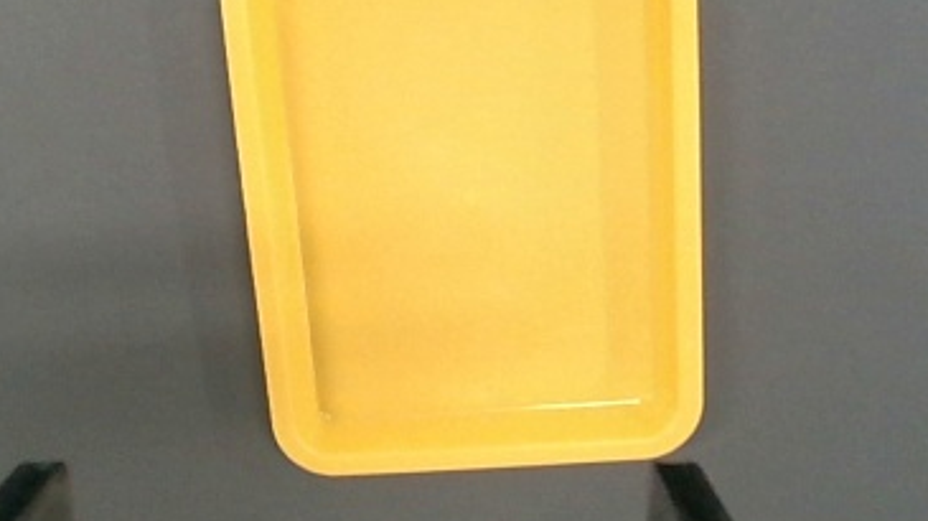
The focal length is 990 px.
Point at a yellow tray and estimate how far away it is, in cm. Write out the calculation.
Position in the image: (464, 95)
Edges: (246, 206), (698, 179)
Apparent span = sqrt((698 - 246)**2 + (206 - 179)**2) = 453 px
Real span ~ 26.5 cm
Depth = focal length * real span / apparent span = 990 * 26.5 / 453 = 57.9 cm
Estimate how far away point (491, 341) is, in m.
0.62
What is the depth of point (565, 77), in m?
0.58
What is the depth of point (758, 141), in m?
0.59
